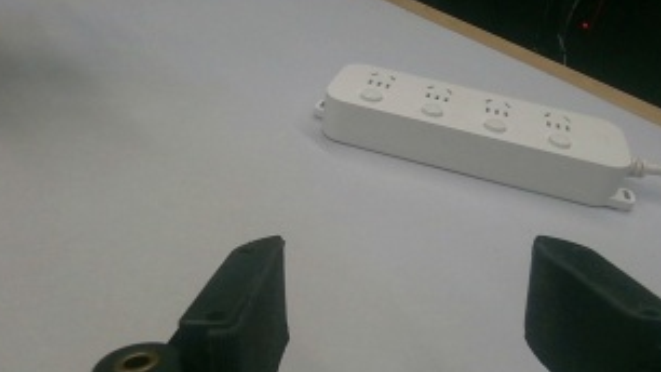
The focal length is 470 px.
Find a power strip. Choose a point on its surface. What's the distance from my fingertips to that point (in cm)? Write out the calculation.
Where the fingertips would meet: pixel (393, 267), depth: about 11.2 cm
Power strip: pixel (549, 150), depth: about 28.9 cm
Forward = object depth - fingertip depth = 28.9 - 11.2 = 17.7 cm
Right of the fingertips: about 11.1 cm
Down from the fingertips: about -6.2 cm
Straight-line distance = sqrt(forward^2 + right^2 + down^2) = sqrt(17.7^2 + 11.1^2 + (-6.2)^2) = 21.8 cm
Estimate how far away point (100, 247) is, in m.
0.226
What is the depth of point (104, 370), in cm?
6.2
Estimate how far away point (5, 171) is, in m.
0.258
